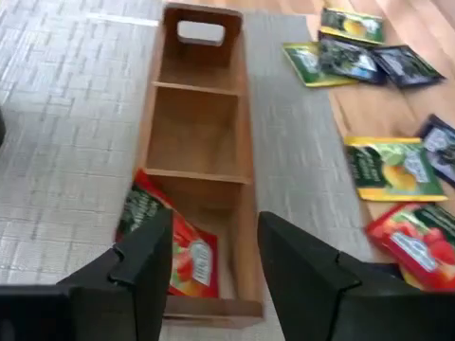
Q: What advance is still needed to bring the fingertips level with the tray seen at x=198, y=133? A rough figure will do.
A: 0.17 m
